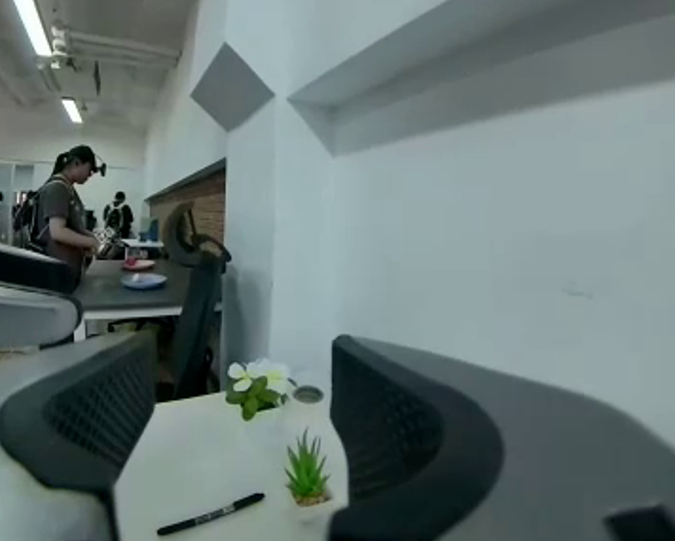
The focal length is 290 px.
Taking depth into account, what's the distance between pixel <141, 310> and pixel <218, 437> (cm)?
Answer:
93.2 cm or so.
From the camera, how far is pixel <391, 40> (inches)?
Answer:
It's roughly 17.0 in from the lens.
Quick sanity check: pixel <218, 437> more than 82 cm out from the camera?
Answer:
no
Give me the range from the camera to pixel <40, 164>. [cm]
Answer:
Roughly 282.2 cm from the viewpoint.
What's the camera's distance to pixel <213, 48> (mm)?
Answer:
Around 609 mm.
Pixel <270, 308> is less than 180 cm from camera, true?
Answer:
yes
